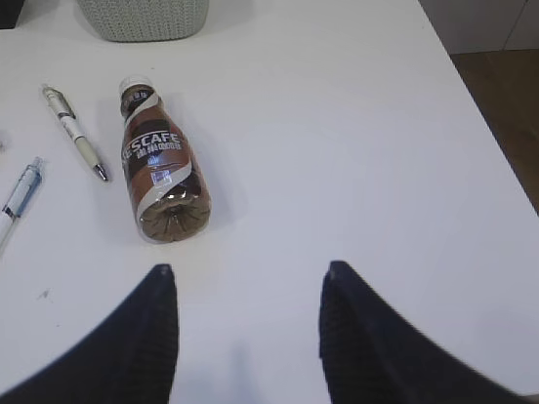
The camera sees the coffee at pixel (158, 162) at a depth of 36 centimeters.
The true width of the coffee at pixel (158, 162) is 5 centimeters.
